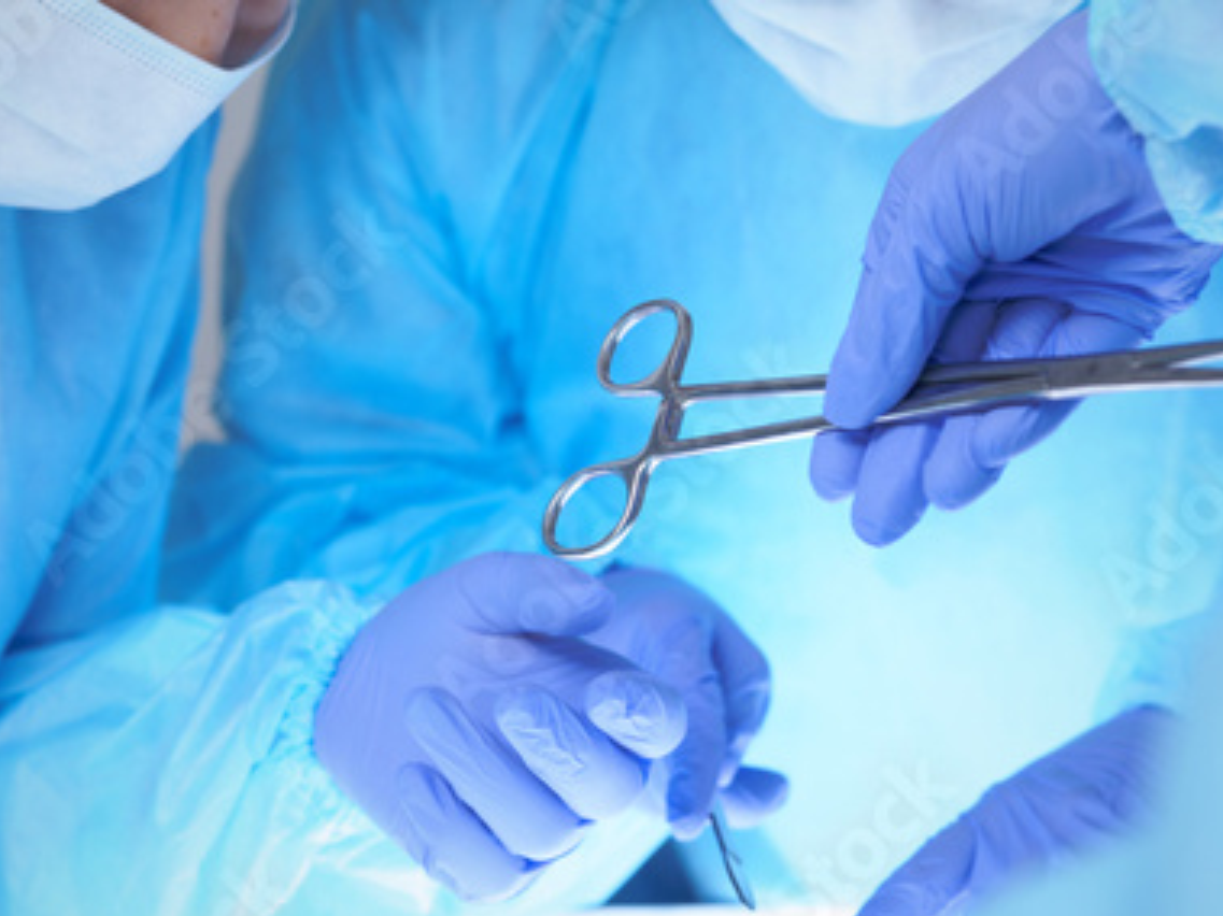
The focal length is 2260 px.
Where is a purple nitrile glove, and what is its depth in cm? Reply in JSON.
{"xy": [998, 278], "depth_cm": 76.9}
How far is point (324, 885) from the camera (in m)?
0.874
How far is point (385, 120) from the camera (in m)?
0.948
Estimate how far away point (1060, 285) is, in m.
0.769
